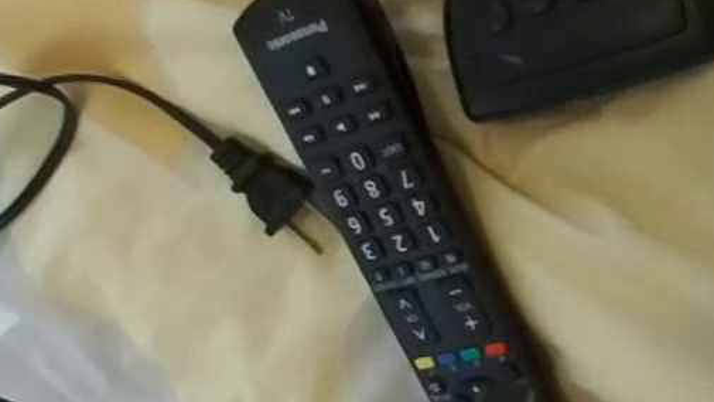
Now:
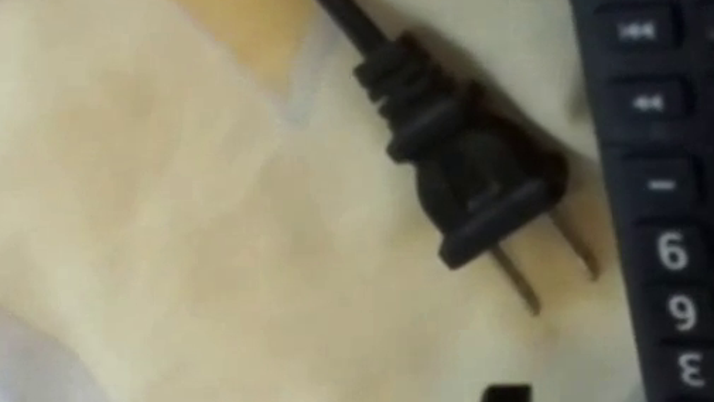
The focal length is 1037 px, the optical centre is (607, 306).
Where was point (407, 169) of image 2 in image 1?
[242, 196]
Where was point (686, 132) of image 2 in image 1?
[326, 147]
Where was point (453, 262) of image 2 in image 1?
[270, 233]
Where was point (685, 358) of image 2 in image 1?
[364, 247]
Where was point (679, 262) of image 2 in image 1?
[344, 202]
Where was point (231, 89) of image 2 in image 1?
[164, 180]
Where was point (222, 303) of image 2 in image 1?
[181, 284]
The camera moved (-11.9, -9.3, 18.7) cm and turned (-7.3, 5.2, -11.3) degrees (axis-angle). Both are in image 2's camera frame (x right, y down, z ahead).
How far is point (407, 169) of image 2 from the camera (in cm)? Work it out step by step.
In image 1: (242, 196)
Lens distortion: small
With the camera's turn undone = (242, 196) rotated by (7.3, -5.2, 11.3) degrees = (166, -30)
Parallax in x = 166 − 407 = -241 px
Pixels from centre = 166 − 607 = -441 px
Depth = (focal length × move right − pixels from centre × move ahead) ÷ parallax = (1037 × (-11.9) − (-441) × 18.7) ÷ (-241) = (-12340.3 − (-8246.7)) ÷ (-241) = -4093.6 ÷ (-241) = 17.0 cm
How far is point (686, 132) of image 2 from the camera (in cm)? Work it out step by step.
In image 1: (326, 147)
Lens distortion: small
With the camera's turn undone = (326, 147) rotated by (7.3, -5.2, 11.3) degrees = (265, -63)
Parallax in x = 265 − 686 = -421 px
Pixels from centre = 265 − 607 = -342 px
Depth = (focal length × move right − pixels from centre × move ahead) ÷ parallax = (1037 × (-11.9) − (-342) × 18.7) ÷ (-421) = (-12340.3 − (-6395.4)) ÷ (-421) = -5944.9 ÷ (-421) = 14.1 cm
